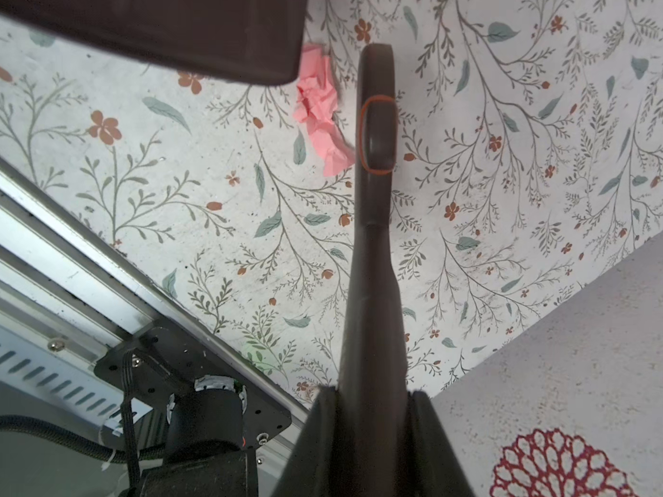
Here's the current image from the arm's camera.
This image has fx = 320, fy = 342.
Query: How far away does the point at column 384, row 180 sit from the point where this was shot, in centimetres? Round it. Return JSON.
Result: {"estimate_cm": 13}
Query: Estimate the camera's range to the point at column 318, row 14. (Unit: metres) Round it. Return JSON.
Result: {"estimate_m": 0.22}
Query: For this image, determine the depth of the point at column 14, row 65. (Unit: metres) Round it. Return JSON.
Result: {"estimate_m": 0.20}
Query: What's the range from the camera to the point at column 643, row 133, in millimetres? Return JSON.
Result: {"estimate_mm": 333}
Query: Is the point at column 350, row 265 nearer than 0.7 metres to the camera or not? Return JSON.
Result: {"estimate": true}
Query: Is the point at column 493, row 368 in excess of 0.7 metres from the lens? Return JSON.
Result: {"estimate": false}
